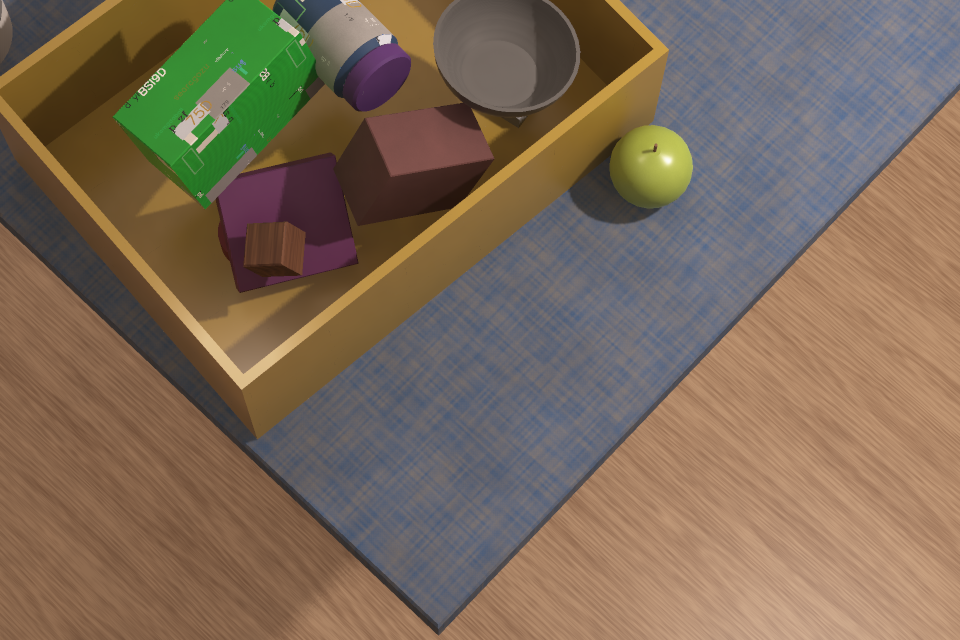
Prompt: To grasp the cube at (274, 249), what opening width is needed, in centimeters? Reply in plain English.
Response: Width-wise, the cube at (274, 249) comes in at 4 cm.

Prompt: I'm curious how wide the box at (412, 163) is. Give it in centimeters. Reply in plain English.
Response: A grasp on the box at (412, 163) requires a jaw opening of about 12 cm.

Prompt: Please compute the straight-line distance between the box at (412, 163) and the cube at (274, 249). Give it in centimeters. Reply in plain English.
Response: distance from the box at (412, 163) to the cube at (274, 249) is roughly 12 cm

